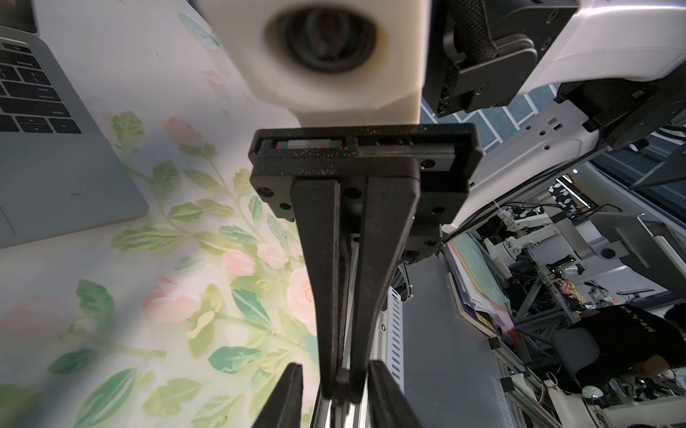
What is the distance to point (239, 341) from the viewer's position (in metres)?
0.236

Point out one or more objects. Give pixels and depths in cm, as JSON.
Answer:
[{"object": "silver-grey laptop", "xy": [55, 167], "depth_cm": 20.1}]

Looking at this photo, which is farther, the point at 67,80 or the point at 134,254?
the point at 67,80

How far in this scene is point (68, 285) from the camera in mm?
178

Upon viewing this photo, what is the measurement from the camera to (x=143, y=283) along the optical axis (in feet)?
0.685

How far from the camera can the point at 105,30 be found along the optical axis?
1.039 ft

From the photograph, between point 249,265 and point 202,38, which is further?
point 202,38

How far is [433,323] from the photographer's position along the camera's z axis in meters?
0.500

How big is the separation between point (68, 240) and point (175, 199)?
0.091 m

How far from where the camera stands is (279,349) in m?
0.258

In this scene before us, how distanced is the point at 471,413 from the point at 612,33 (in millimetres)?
511

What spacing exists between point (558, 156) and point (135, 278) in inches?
18.71

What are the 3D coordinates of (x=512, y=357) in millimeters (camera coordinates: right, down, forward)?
(467, 315, 630)

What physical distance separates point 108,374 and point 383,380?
8.06 inches

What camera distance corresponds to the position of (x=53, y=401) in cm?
14.8

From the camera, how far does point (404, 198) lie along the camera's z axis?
3.57 inches

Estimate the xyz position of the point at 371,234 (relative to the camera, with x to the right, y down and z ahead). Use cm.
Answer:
(1.4, 0.2, 9.1)

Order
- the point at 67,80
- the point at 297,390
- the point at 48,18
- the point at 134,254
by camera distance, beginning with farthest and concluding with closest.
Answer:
1. the point at 48,18
2. the point at 67,80
3. the point at 134,254
4. the point at 297,390
